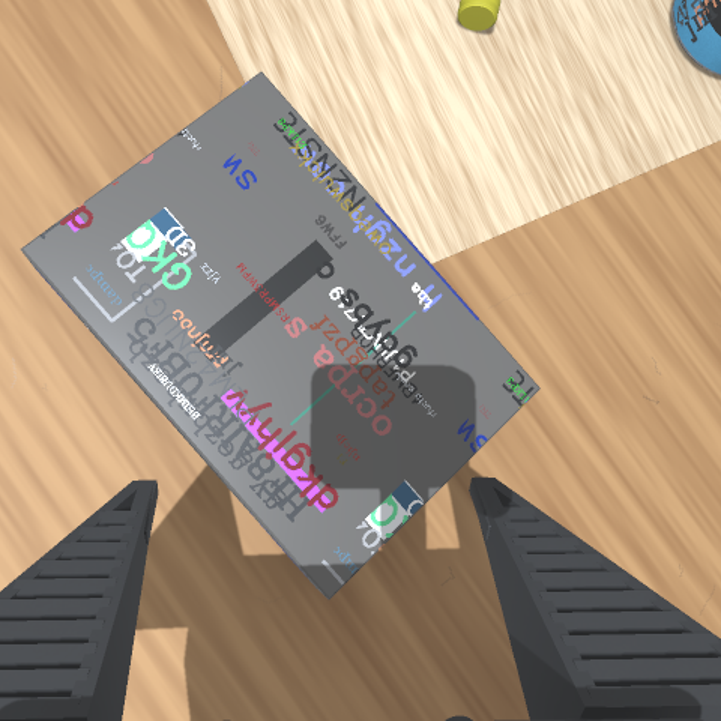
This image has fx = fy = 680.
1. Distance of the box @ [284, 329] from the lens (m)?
0.233 m
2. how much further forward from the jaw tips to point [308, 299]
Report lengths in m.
0.087 m
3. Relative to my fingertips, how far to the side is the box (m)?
left: 0.006 m
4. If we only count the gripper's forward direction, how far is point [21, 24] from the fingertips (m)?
0.169 m
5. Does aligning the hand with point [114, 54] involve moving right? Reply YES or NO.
NO
